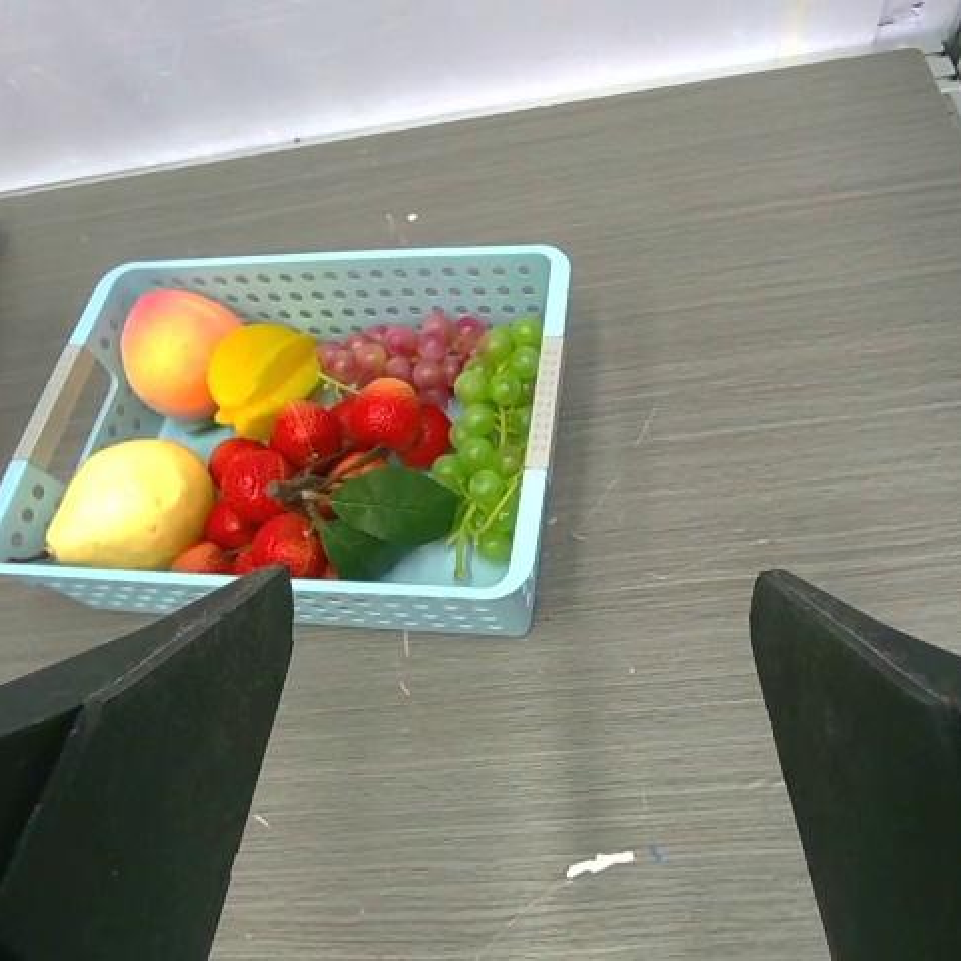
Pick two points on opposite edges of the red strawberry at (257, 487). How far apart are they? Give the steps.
Actual span ≈ 3.7 cm
Edges: (234, 511), (285, 460)
Span in the image = sqrt((285 - 234)^2 + (511 - 460)^2) = 72 px
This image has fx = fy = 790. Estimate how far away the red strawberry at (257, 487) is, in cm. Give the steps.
Depth = focal length * actual span / span in the image = 790 * 3.7 / 72 = 40.6 cm
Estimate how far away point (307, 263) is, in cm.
46.6
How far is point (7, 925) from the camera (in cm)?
7.1
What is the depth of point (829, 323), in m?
0.481
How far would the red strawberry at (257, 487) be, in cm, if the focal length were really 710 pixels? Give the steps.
Depth = focal length * actual span / span in the image = 710 * 3.7 / 72 = 36.5 cm
